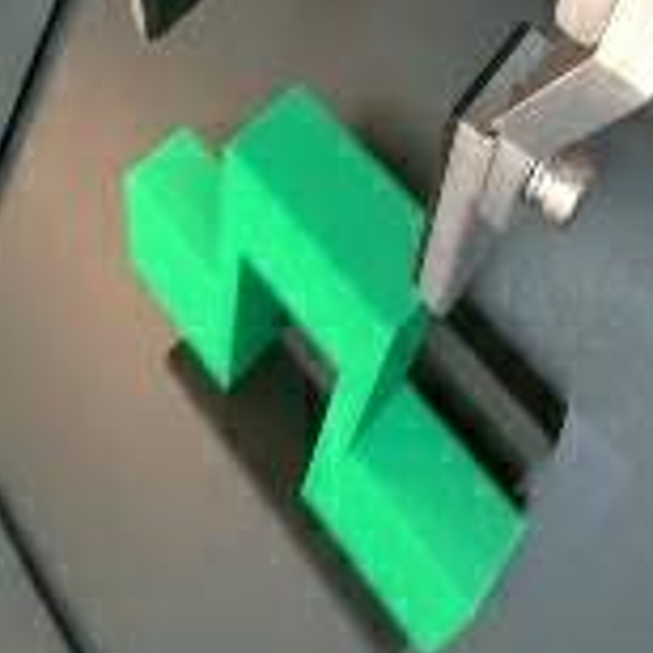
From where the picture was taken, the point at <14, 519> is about 35.8 cm away.
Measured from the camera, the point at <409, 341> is 19.0 cm away.
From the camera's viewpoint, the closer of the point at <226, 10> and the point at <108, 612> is the point at <226, 10>.
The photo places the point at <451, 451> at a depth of 21.9 cm.
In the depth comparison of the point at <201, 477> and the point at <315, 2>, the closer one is the point at <315, 2>.
